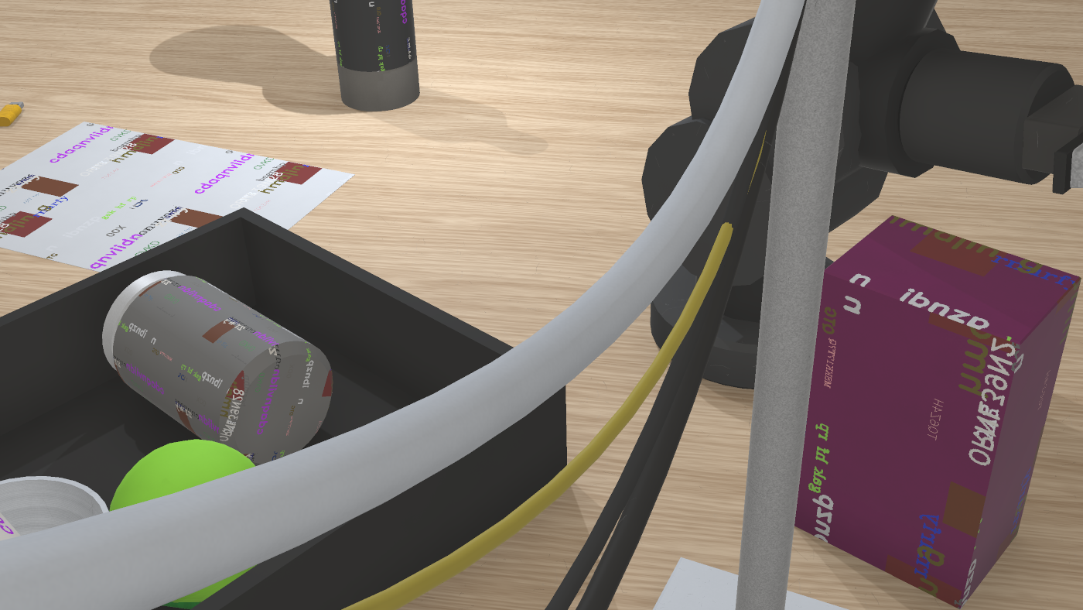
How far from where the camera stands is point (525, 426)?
68.4 cm

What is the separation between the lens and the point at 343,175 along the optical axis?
1068 mm

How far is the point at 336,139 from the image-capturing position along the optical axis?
112.8 cm

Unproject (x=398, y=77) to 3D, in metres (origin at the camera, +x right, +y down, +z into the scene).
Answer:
(-0.134, -0.213, 1.166)

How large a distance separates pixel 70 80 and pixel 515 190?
1.715 ft

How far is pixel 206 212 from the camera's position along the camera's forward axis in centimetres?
101.9

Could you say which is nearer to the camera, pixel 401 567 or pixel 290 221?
pixel 401 567

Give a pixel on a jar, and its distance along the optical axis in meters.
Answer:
(217,365), 0.707 meters

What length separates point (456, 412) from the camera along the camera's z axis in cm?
21.4

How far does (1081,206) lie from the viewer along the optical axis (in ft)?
3.252

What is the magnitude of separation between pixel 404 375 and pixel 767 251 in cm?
37.8

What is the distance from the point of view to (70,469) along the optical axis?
0.748 m

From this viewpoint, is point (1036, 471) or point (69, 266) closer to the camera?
point (1036, 471)

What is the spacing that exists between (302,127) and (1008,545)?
0.733 m

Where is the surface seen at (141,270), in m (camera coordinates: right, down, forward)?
(-0.261, -0.022, 0.811)

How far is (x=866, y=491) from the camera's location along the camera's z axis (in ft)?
2.127

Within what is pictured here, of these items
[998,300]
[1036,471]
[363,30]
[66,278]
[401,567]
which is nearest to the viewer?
[998,300]

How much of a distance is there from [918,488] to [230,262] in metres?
0.486
